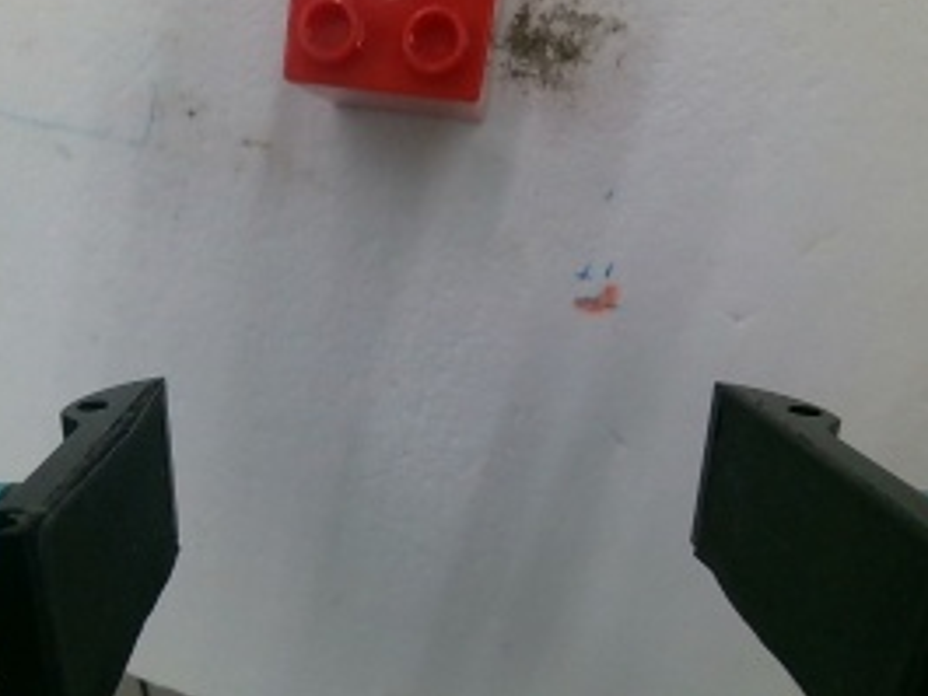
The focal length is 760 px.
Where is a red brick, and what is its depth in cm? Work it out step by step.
Position in the image: (393, 36)
Endpoints: (289, 22), (487, 47)
Size in pixels = √((487 − 289)² + (47 − 22)²) = 200 px
Actual size ≈ 3.0 cm
Depth = focal length × actual size ÷ size in pixels = 760 × 3.0 ÷ 200 = 11.4 cm
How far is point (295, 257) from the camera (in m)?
0.165
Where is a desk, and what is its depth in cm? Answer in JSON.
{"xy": [355, 323], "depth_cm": 16.7}
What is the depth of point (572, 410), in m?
0.163
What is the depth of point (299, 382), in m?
0.172
